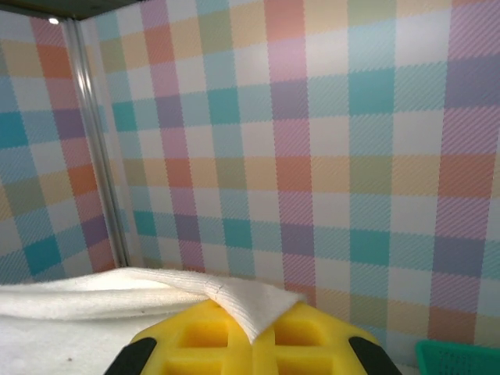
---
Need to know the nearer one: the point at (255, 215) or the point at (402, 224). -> The point at (402, 224), it seems.
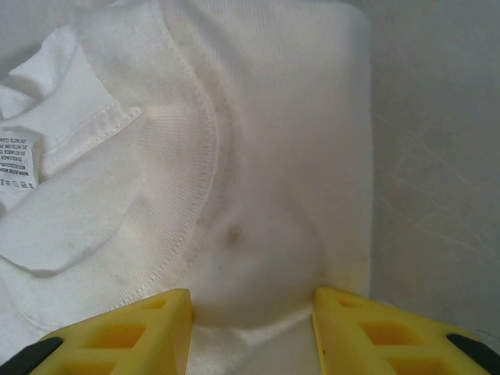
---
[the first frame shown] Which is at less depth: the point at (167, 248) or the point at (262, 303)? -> The point at (262, 303) sits closer.
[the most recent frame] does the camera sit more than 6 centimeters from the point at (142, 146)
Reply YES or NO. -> YES.
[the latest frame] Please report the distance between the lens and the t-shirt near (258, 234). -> It's 9.8 centimeters away.
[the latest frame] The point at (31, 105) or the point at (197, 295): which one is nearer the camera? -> The point at (197, 295), I think.
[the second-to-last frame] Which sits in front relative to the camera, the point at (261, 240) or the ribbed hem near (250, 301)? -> The ribbed hem near (250, 301) is closer.
